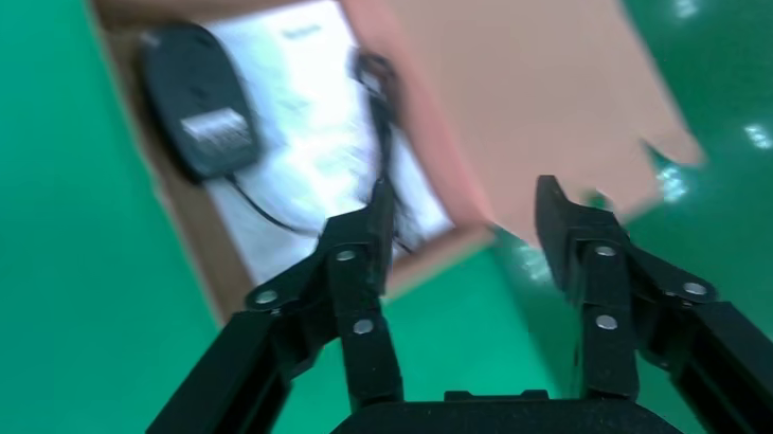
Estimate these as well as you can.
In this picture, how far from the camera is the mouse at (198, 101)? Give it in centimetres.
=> The camera is 29.2 centimetres from the mouse at (198, 101).
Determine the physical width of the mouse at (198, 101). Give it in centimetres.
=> Probably around 5.5 centimetres.
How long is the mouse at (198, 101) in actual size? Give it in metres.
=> About 0.103 metres, I think.
